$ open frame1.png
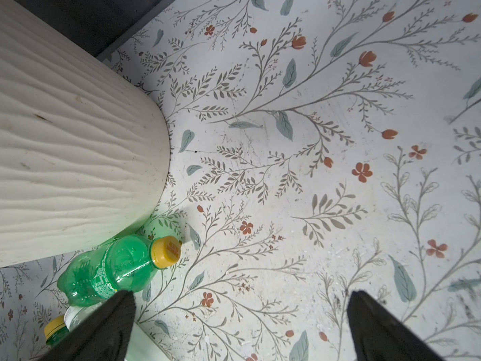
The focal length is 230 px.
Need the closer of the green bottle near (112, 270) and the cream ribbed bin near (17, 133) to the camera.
the cream ribbed bin
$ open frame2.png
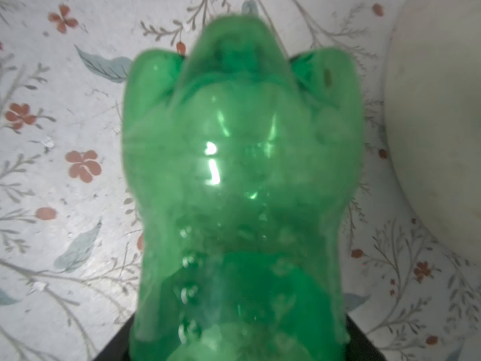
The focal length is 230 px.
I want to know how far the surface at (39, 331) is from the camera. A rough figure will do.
121 mm
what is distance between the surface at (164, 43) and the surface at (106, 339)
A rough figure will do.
153 mm
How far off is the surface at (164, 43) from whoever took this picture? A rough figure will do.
121 mm
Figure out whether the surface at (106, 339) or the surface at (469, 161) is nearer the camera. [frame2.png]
the surface at (469, 161)
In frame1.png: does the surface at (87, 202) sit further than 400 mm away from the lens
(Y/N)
N
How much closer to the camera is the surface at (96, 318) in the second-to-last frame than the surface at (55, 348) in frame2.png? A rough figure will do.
49 mm
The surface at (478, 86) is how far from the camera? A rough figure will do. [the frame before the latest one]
184 mm
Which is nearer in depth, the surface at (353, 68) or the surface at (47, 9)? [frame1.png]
the surface at (353, 68)
